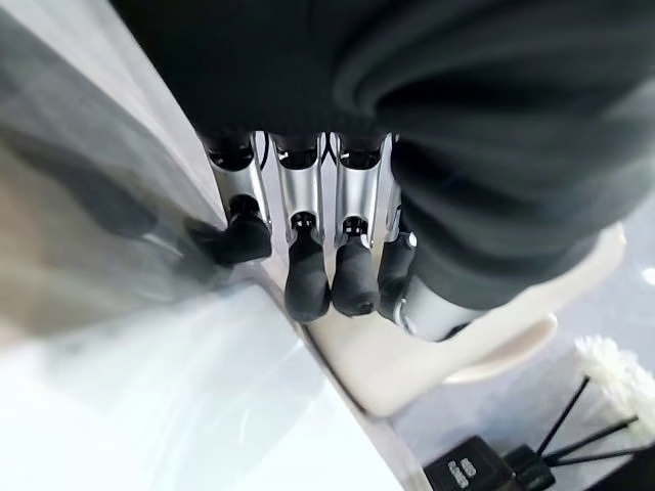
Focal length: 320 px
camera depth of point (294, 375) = 12 centimeters.
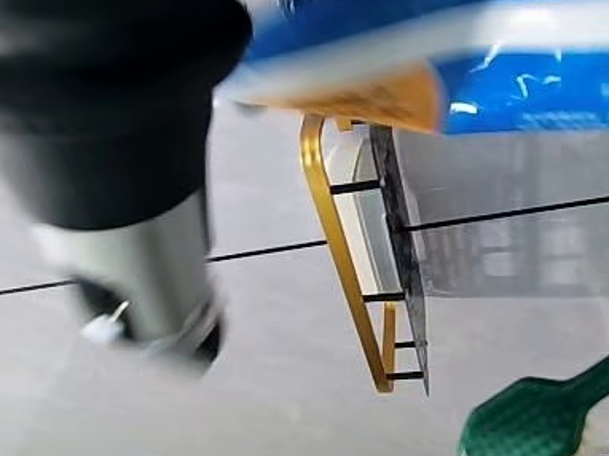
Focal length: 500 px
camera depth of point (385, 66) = 13 centimeters.
